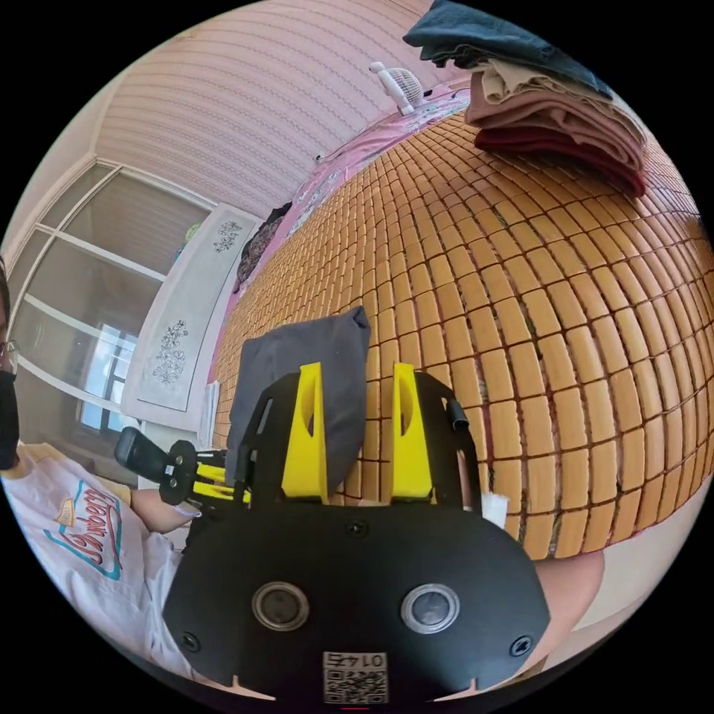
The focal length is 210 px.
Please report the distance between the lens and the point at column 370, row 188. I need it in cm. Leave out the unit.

33.4

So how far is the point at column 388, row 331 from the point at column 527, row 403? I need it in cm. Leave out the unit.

13.1

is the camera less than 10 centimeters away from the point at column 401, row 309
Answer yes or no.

No

